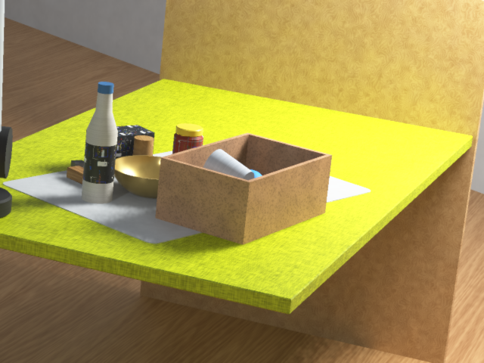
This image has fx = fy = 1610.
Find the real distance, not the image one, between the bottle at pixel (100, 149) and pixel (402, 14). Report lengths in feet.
3.8 ft
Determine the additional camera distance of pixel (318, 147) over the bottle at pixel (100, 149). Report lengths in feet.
2.0 ft
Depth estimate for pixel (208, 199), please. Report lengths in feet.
9.8 ft
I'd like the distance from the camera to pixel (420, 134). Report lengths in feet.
12.9 ft
